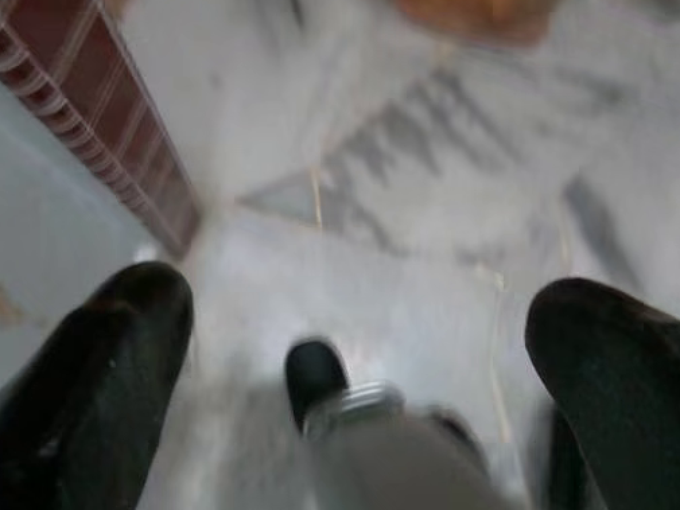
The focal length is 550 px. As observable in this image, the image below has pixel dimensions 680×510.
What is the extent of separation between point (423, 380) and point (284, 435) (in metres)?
0.173

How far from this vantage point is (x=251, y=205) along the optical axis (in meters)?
0.667

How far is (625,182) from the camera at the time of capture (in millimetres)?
728

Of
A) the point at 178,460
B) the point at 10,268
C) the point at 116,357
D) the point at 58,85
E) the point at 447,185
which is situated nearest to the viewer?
the point at 116,357

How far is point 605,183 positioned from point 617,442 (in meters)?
0.728

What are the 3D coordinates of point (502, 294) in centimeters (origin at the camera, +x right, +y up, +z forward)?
(20.0, -4.9, 67.9)

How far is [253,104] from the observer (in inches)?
27.31

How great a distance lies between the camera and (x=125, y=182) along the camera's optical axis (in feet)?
1.267

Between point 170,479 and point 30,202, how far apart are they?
1.265ft

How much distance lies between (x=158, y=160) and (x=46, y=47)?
18.4 cm

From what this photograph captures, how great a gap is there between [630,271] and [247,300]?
1.594 ft

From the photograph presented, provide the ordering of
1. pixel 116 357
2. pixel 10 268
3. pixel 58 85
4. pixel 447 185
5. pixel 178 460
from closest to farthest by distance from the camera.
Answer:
pixel 116 357, pixel 58 85, pixel 10 268, pixel 178 460, pixel 447 185

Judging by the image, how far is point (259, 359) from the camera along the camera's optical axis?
634mm

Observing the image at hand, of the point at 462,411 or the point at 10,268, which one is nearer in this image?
the point at 10,268

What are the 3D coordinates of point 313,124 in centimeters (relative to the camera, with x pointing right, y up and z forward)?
(-3.5, 16.7, 69.7)

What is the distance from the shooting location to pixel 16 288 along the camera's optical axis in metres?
0.353

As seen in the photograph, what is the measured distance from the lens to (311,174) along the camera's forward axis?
0.684m

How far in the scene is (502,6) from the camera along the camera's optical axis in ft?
2.332

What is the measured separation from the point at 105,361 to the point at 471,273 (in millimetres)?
642

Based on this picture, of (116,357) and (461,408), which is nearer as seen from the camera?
(116,357)

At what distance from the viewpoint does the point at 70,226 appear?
39.2 cm

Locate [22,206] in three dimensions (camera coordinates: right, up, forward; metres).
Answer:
(-0.194, 0.029, 0.326)

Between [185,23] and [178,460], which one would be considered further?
[185,23]
